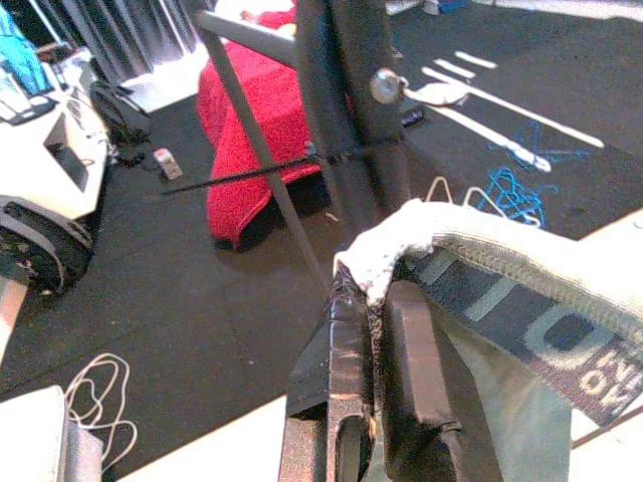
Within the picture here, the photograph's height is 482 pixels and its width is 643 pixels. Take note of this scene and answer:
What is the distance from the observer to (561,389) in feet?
0.29

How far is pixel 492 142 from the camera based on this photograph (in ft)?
4.90

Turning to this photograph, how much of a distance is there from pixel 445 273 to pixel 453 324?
13mm

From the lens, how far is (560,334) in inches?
3.53

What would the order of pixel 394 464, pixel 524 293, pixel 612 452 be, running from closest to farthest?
pixel 394 464
pixel 524 293
pixel 612 452

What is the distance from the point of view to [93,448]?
0.83 m

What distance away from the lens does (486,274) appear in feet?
0.31

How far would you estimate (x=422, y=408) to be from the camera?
6.0 cm

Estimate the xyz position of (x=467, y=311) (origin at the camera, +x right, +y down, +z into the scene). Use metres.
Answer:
(0.034, 0.017, 0.099)

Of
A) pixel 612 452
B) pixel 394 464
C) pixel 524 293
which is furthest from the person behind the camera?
pixel 612 452

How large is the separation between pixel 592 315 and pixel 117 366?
1304 millimetres

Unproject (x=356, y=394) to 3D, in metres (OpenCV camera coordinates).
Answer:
(0.005, 0.023, 0.063)

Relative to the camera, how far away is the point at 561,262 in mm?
81

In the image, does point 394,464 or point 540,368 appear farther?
point 540,368

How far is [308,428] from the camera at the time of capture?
6.3 cm

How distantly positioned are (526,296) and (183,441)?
40.88 inches

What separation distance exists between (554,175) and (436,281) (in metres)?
1.39

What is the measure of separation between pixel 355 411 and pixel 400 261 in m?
0.04

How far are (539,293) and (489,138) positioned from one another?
62.40 inches

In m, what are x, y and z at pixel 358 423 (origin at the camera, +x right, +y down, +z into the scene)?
(0.005, 0.027, 0.061)

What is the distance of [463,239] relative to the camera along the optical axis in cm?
9.0

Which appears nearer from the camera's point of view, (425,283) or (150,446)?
(425,283)
